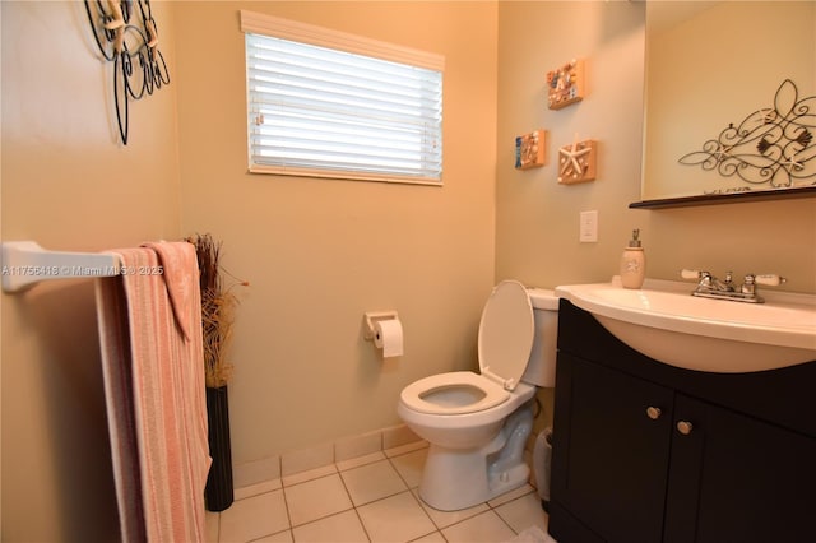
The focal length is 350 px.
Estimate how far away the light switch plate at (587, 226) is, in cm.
147.2
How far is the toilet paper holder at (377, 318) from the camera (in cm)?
174.8
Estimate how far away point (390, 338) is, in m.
1.654
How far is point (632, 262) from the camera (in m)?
1.199
